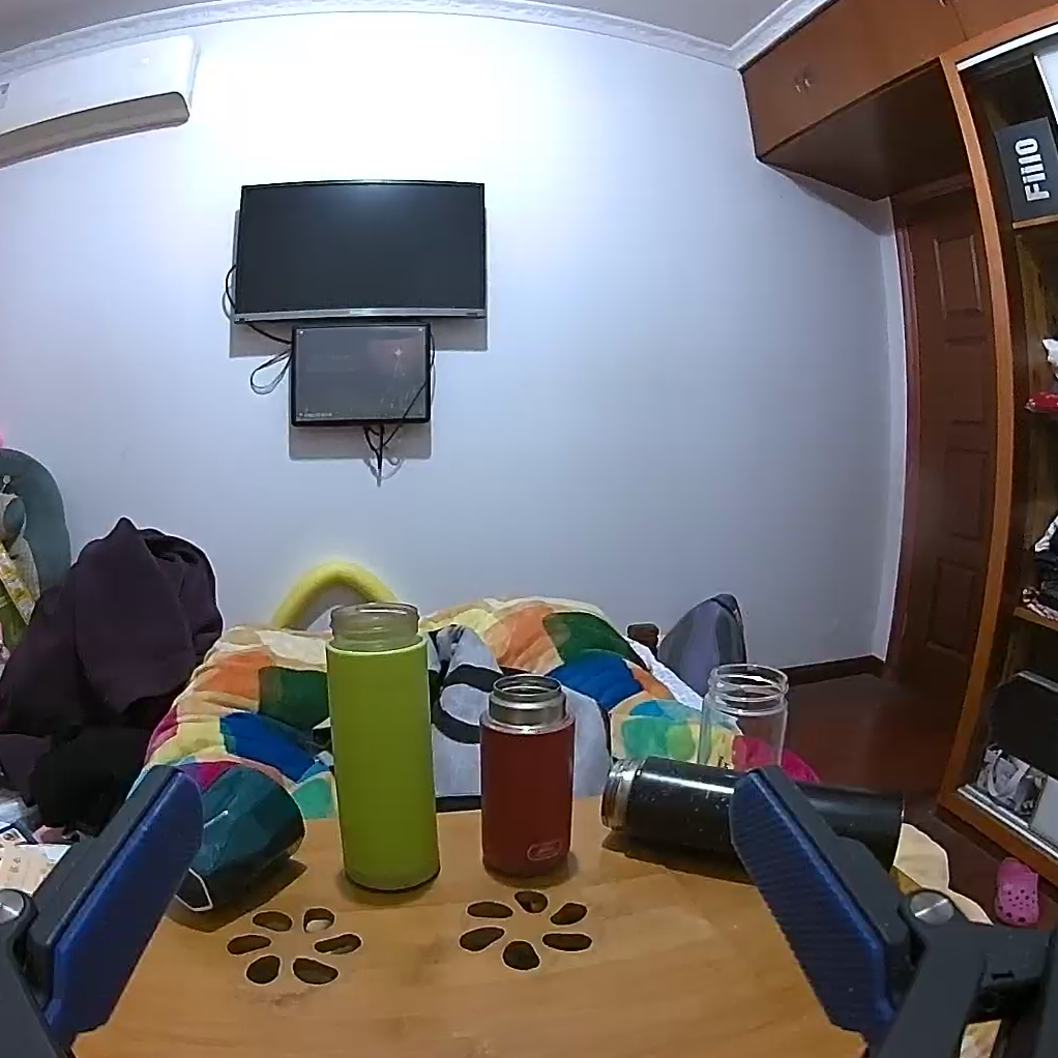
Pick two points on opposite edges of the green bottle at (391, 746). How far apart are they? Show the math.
Real size ≈ 5.9 cm
Edge pixels: (332, 750), (431, 744)
Size in the image = √((431 − 332)² + (750 − 744)²) = 99 px
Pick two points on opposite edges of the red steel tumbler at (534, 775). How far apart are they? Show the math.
Real size ≈ 5.7 cm
Edge pixels: (481, 775), (571, 775)
Size in the image = 571 − 481 = 90 px
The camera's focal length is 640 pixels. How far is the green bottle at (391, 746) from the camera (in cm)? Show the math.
Depth = focal length × real size ÷ size in the image = 640 × 5.9 ÷ 99 = 38.1 cm
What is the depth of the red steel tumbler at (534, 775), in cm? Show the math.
Depth = focal length × real size ÷ size in the image = 640 × 5.7 ÷ 90 = 40.5 cm
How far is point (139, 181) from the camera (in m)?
1.500
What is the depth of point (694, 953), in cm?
29.6
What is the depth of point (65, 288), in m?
1.534
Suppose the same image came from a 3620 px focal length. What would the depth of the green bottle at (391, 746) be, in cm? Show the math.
Depth = focal length × real size ÷ size in the image = 3620 × 5.9 ÷ 99 = 215.7 cm
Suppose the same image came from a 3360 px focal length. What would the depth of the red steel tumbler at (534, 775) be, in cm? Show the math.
Depth = focal length × real size ÷ size in the image = 3360 × 5.7 ÷ 90 = 212.8 cm
